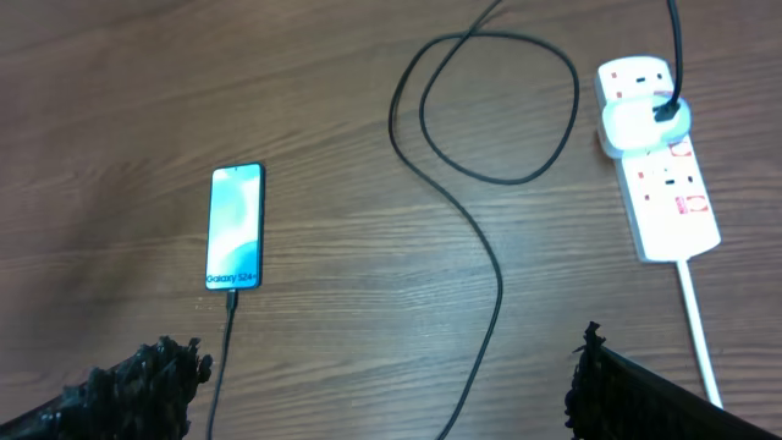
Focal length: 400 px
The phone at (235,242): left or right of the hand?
Left.
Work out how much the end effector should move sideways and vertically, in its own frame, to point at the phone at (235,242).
7.5 inches to the left / 6.3 inches down.
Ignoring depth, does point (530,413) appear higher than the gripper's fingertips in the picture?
No.
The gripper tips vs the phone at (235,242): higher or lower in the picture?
Lower.
